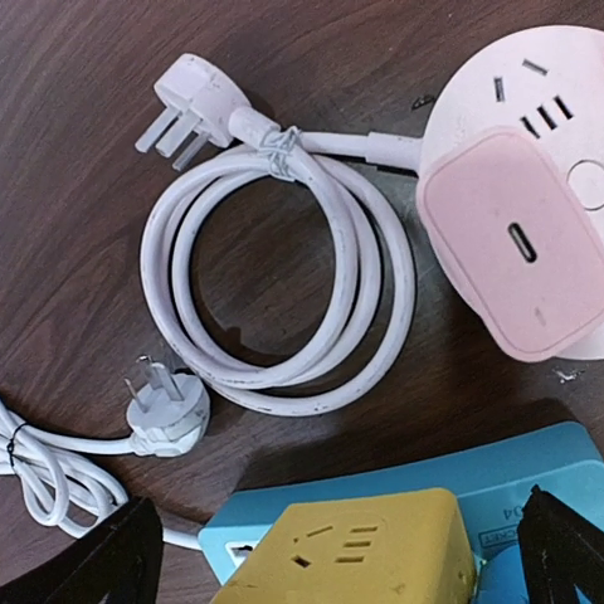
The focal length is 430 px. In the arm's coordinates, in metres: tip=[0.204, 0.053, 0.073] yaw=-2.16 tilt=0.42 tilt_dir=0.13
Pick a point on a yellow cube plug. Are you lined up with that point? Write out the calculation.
Yellow cube plug: at (354, 554)
Going straight down, the gripper lands at: (390, 425)
Error right in the picture ≈ 0.003 m
Error up in the picture ≈ -0.008 m
Picture right, in the arm's axes = (cos(yaw), sin(yaw)) = (cos(-2.16), sin(-2.16)) = (-0.556, -0.831)
Picture up, in the arm's axes = (-sin(yaw), cos(yaw)) = (0.831, -0.556)
Move = error right × picture right + error up × picture up = 0.003 × (-0.556, -0.831) + (-0.008) × (0.831, -0.556) = (-0.008, 0.002) m
Goal = tip + move = (0.204, 0.053) + (-0.008, 0.002) = (0.196, 0.055) m
Length of the move = √((-0.008)² + 0.002²) = 0.008 m
Lined up (within 0.02 m)? 0.008 < 0.02, so yes
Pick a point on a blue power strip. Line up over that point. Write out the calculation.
Blue power strip: at (530, 472)
Going straight down, the gripper lands at: (390, 425)
Error right in the picture ≈ 0.049 m
Error up in the picture ≈ -0.001 m
Picture right, in the arm's axes = (cos(yaw), sin(yaw)) = (cos(-2.16), sin(-2.16)) = (-0.556, -0.831)
Picture up, in the arm's axes = (-sin(yaw), cos(yaw)) = (0.831, -0.556)
Move = error right × picture right + error up × picture up = 0.049 × (-0.556, -0.831) + (-0.001) × (0.831, -0.556) = (-0.028, -0.040) m
Goal = tip + move = (0.204, 0.053) + (-0.028, -0.040) = (0.176, 0.013) m
Length of the move = √((-0.028)² + (-0.040)²) = 0.049 m
Lined up before moving (within 0.02 m)? 0.049 ≥ 0.02, so no
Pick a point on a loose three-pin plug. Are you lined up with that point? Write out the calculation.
Loose three-pin plug: at (184, 102)
Going straight down, the gripper lands at: (390, 425)
Error right in the picture ≈ -0.061 m
Error up in the picture ≈ 0.118 m
Picture right, in the arm's axes = (cos(yaw), sin(yaw)) = (cos(-2.16), sin(-2.16)) = (-0.556, -0.831)
Picture up, in the arm's axes = (-sin(yaw), cos(yaw)) = (0.831, -0.556)
Move = error right × picture right + error up × picture up = -0.061 × (-0.556, -0.831) + 0.118 × (0.831, -0.556) = (0.132, -0.015) m
Goal = tip + move = (0.204, 0.053) + (0.132, -0.015) = (0.336, 0.038) m
Length of the move = √(0.132² + (-0.015)²) = 0.133 m
Lined up (within 0.02 m)? 0.133 ≥ 0.02, so no
